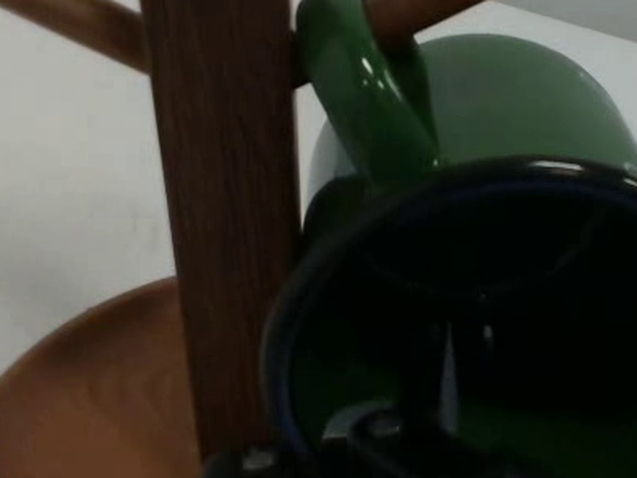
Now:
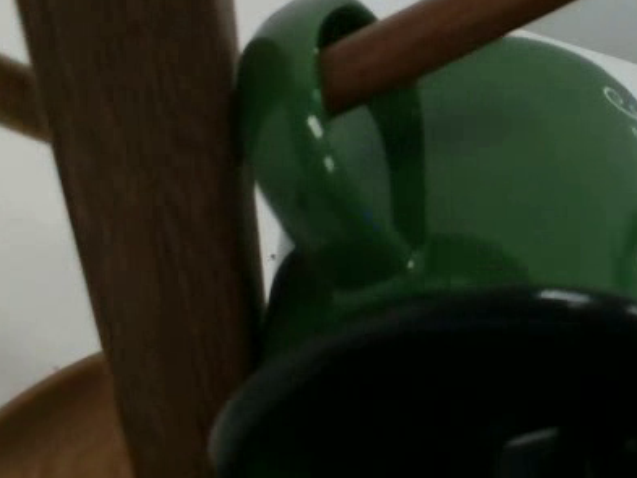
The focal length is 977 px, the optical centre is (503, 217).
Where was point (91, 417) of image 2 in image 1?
[129, 342]
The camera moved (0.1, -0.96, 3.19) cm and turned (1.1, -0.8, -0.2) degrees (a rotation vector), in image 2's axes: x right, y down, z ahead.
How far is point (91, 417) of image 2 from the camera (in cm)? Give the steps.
Same point in image 1: (129, 342)
Lens distortion: small
Corrected for the turn = (129, 342) rotated by (-1.1, 0.8, 0.2) degrees = (143, 359)
Shift in y = 359 - 417 = -58 px
Pixels from centre = 359 - 217 = 142 px
Depth = (focal length * move down - pixels from centre * move ahead) / shift = (977 * (-0.96) - 142 * 3.19) / (-58) = (-937.92 - 452.98) / (-58) = -1390.9 / (-58) = 24.0 cm
